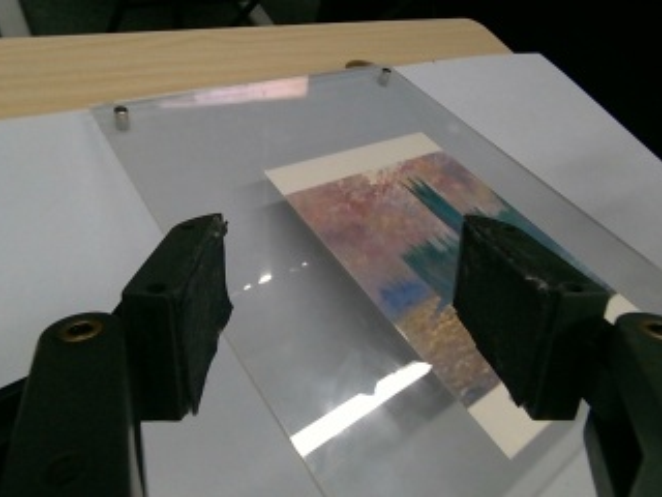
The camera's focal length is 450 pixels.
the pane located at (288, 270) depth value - 0.251 m.
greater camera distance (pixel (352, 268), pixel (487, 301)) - Pixel (352, 268).
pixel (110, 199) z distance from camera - 0.239 m.
